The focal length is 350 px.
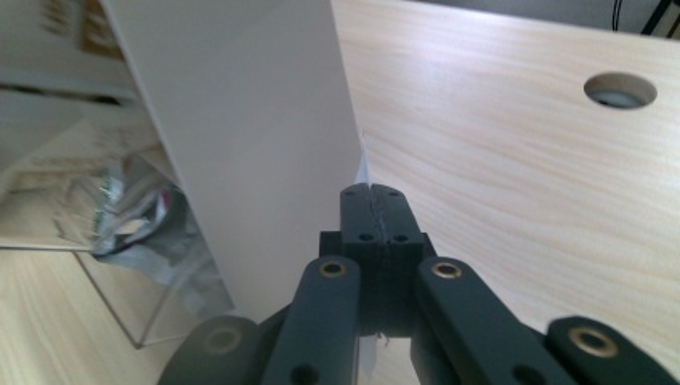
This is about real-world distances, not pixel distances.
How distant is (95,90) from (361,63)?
0.33 meters

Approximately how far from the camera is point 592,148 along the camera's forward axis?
0.26 metres

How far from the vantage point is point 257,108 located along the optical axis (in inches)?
5.57

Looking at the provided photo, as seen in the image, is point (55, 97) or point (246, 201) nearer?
point (55, 97)

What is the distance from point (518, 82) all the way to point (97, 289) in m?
0.41

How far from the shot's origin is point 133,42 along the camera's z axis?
101 mm

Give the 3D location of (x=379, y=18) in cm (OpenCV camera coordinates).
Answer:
(5.2, -22.5, 44.5)

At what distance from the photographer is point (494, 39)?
0.37 metres

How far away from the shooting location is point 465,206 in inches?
9.96

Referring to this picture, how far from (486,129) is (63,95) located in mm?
284

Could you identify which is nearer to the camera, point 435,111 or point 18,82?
point 18,82

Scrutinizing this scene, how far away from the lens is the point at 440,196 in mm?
263

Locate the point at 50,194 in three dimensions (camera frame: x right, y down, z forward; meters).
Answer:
(-0.302, 0.002, 0.362)

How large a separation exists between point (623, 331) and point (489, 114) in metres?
0.19

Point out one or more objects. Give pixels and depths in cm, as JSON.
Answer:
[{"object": "box", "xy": [242, 145], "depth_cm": 14.2}]

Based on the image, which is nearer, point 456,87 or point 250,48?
point 250,48

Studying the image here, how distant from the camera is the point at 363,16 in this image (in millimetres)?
456

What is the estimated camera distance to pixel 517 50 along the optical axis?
349mm
